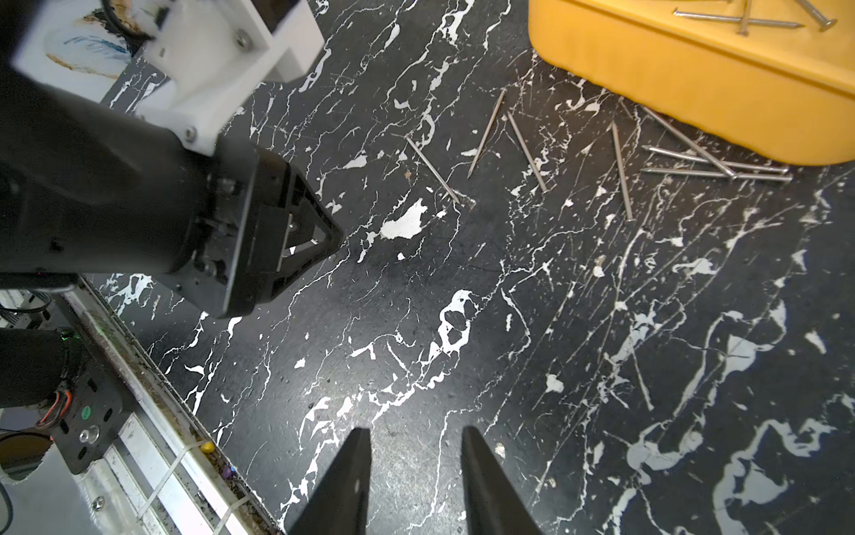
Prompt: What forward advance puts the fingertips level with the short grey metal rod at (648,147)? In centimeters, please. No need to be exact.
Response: 16 cm

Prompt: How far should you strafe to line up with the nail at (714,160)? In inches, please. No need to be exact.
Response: 7 in to the right

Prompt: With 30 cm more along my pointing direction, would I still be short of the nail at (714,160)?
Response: No

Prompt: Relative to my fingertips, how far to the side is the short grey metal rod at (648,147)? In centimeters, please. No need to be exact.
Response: 16 cm to the right

